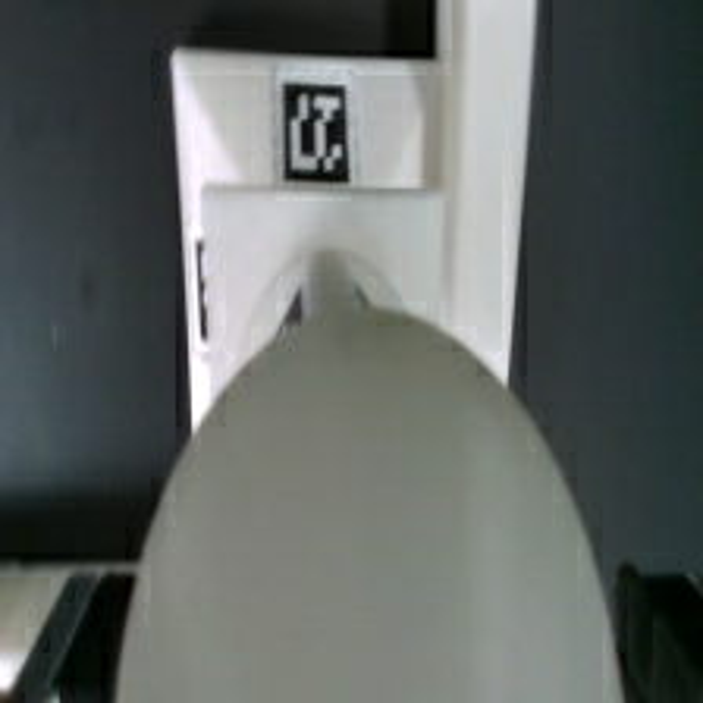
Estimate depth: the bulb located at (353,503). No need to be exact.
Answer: 62 millimeters.
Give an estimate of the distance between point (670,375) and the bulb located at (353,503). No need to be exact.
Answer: 196 millimeters.
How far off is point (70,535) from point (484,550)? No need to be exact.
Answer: 174 millimeters.
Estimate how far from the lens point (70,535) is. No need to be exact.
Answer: 184 millimeters.
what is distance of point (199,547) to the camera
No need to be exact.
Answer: 61 millimeters.
